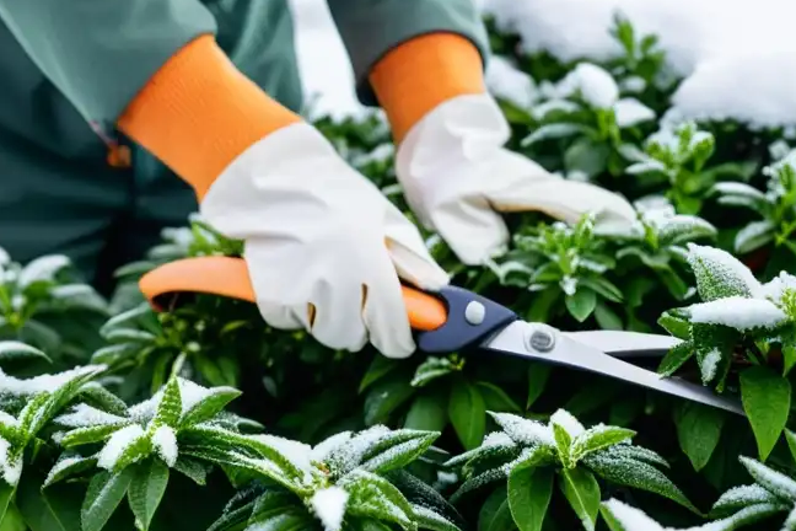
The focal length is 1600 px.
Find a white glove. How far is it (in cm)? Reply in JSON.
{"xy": [322, 241], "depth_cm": 81.9}
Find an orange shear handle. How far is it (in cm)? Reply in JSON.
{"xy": [240, 287], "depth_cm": 82.9}
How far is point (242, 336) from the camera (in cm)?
87.7
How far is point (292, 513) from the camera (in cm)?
67.5
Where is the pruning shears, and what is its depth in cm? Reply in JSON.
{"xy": [467, 327], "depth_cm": 78.5}
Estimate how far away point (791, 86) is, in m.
0.99
